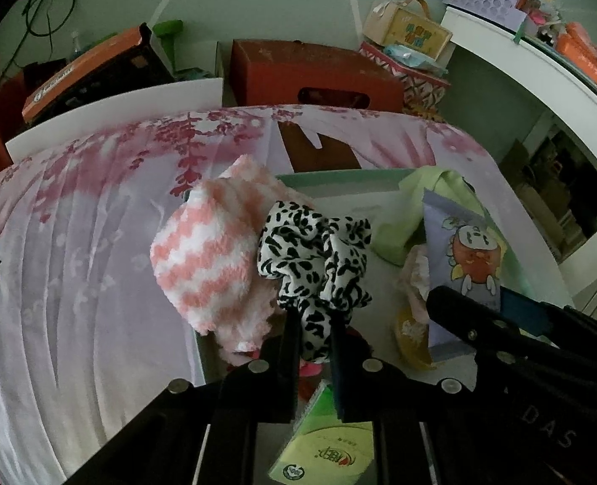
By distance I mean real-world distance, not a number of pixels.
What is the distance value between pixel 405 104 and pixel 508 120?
3.342ft

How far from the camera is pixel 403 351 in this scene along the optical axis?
0.490 ft

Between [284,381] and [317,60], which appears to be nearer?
[284,381]

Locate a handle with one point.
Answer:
(423, 5)

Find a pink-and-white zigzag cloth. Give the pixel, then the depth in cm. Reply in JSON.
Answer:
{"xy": [210, 256], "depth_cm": 12.1}

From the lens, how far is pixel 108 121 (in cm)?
26.6

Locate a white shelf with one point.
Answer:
(564, 100)

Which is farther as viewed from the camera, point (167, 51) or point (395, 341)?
point (167, 51)

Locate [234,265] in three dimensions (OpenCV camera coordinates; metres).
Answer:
(-0.031, 0.011, 0.124)

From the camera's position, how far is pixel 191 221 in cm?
11.7

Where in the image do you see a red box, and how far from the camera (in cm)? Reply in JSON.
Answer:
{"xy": [312, 74], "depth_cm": 37.7}

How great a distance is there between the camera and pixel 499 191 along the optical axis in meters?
0.318

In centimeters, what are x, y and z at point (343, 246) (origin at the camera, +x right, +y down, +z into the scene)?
(1.9, 0.2, 11.2)

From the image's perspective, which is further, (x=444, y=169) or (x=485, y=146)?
(x=485, y=146)

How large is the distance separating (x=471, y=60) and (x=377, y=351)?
1.099 meters

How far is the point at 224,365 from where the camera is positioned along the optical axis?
12.6 centimetres

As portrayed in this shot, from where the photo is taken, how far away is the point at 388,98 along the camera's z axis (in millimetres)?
448

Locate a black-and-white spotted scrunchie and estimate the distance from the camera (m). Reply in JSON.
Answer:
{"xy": [316, 251], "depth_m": 0.120}

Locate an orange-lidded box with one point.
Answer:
(80, 74)

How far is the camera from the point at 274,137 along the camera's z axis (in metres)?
0.282

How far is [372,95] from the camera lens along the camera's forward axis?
43.5 cm

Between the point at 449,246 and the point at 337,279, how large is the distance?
0.072m

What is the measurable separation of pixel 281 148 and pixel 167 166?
0.405 ft
